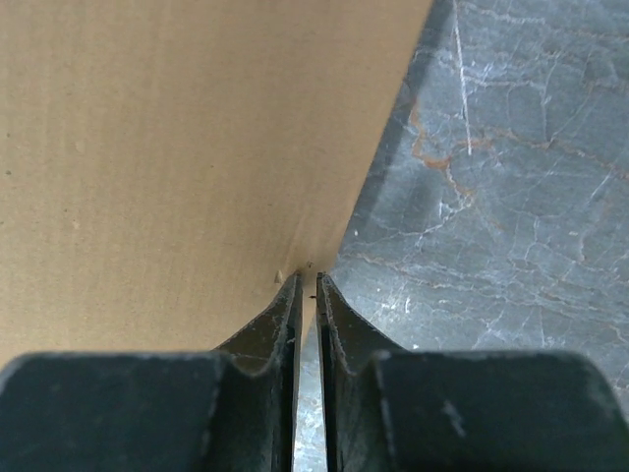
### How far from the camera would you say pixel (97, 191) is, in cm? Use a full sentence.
The distance from the camera to pixel (97, 191) is 16.8 cm.

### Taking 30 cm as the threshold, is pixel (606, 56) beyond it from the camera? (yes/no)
no

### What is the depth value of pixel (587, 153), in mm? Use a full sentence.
The depth of pixel (587, 153) is 142 mm.

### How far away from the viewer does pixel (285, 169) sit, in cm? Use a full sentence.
Pixel (285, 169) sits 17.0 cm from the camera.

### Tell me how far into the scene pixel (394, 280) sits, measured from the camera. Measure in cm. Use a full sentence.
From where the picture was taken, pixel (394, 280) is about 17.6 cm away.

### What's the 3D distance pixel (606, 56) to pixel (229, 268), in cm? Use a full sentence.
A straight line from pixel (606, 56) to pixel (229, 268) would be 17.2 cm long.

